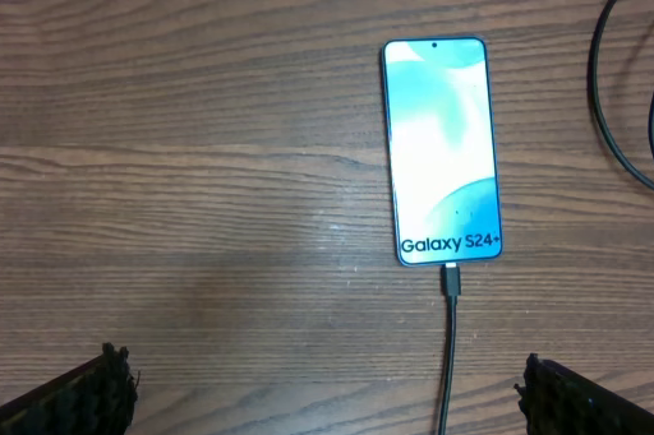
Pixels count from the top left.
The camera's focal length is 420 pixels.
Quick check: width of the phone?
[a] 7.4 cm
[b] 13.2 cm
a
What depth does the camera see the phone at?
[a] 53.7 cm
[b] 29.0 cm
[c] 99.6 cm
b
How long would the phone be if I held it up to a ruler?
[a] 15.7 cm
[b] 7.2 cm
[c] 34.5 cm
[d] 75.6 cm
a
